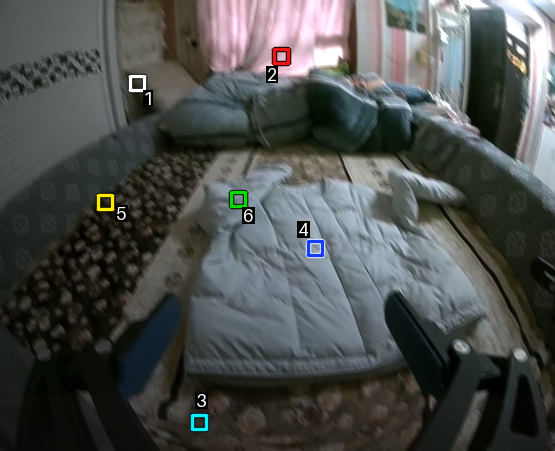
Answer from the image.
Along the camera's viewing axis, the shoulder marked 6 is 66.7 centimeters out.
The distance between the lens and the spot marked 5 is 87.4 centimeters.
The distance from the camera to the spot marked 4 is 54.8 centimeters.
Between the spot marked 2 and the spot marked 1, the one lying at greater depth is the spot marked 2.
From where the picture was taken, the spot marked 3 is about 27.8 centimeters away.
